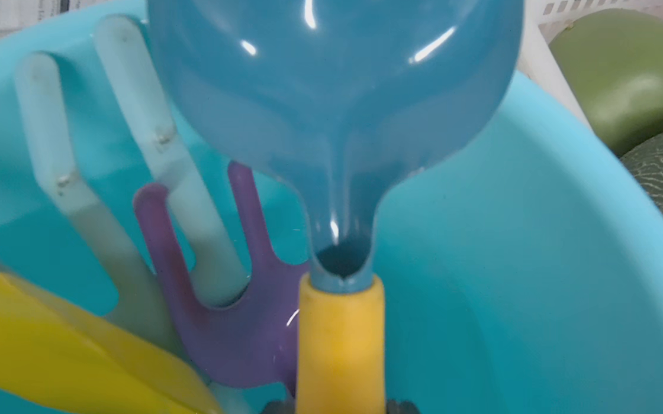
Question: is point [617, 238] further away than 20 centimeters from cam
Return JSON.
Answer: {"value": false}

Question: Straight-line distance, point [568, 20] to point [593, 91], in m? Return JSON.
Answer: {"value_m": 0.072}

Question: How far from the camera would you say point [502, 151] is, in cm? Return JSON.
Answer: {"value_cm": 10.6}

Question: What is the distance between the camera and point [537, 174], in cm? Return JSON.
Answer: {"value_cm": 10.3}

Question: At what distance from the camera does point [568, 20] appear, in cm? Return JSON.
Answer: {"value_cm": 27.7}

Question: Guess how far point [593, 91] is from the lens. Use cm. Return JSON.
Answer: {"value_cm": 23.7}

